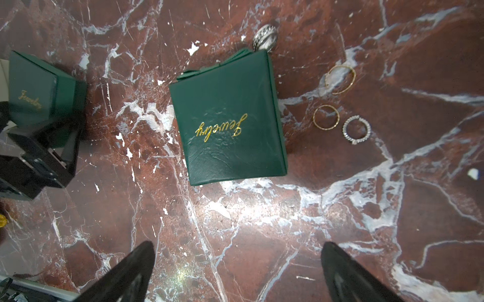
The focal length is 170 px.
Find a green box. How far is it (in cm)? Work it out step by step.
Pixel: (224, 97)
Endpoints: (178, 126), (278, 109)
Apparent size = sqrt((278 - 178)^2 + (126 - 109)^2) = 101 px
Physical size ≈ 8.2 cm
Distance = focal length * physical size / apparent size = 170 * 8.2 / 101 = 13.8 cm
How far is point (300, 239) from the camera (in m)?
0.166
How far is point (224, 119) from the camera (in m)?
0.131
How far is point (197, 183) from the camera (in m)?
0.150
